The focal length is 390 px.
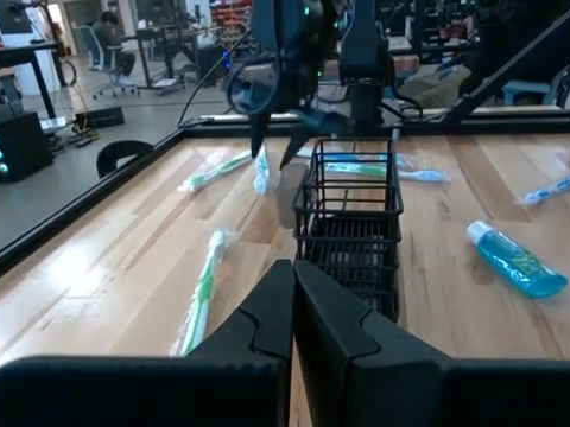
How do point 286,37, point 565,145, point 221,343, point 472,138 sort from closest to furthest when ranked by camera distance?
point 221,343 < point 286,37 < point 565,145 < point 472,138

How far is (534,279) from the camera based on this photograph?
314 millimetres

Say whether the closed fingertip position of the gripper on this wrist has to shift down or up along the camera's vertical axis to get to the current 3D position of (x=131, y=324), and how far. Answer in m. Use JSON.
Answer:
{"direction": "down", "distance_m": 0.073}

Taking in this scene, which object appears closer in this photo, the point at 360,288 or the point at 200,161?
the point at 360,288

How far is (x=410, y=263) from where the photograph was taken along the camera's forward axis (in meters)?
0.364

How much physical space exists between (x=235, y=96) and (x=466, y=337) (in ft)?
1.115

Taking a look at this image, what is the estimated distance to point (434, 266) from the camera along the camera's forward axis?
35.8cm

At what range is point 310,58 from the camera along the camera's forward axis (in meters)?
0.438

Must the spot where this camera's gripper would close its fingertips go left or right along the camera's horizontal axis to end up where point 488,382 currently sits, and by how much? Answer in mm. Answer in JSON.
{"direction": "right", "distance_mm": 17}

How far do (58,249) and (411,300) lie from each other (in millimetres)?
386

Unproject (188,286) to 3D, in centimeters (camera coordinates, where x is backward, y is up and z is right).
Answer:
(-35.3, -6.8, -9.1)

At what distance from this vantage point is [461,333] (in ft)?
0.933

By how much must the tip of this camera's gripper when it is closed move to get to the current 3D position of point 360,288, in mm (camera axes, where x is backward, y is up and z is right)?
(-210, -42, 60)

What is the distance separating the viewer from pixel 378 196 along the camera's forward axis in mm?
491

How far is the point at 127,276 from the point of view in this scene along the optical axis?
0.373 metres

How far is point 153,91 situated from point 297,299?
210.88 inches

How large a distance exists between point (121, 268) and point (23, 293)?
97mm

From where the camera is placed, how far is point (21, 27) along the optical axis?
3.442 meters

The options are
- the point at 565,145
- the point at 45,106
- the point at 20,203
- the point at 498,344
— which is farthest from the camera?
the point at 45,106

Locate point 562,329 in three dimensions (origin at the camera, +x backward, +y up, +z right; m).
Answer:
(-0.283, -0.081, 0.194)

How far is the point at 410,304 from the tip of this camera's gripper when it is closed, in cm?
23.4

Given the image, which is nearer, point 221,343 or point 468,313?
point 221,343

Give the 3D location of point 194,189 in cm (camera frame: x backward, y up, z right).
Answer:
(-55.8, 3.6, -13.4)

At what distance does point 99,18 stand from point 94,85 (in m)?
0.762

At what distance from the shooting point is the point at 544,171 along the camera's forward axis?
516 mm

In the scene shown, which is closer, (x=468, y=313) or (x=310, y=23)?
(x=468, y=313)

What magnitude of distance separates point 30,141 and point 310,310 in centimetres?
396.2
